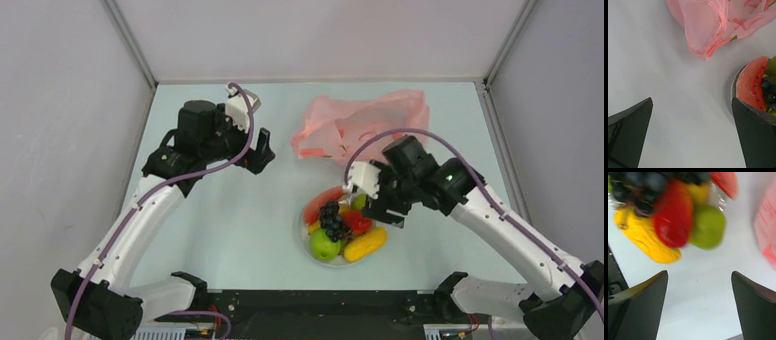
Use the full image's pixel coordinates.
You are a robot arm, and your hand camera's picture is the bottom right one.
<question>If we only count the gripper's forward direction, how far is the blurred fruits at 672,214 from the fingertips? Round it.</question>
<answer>The remaining forward travel before the fingers are even with the blurred fruits at 672,214 is 0.07 meters.</answer>
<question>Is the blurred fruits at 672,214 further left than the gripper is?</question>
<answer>yes</answer>
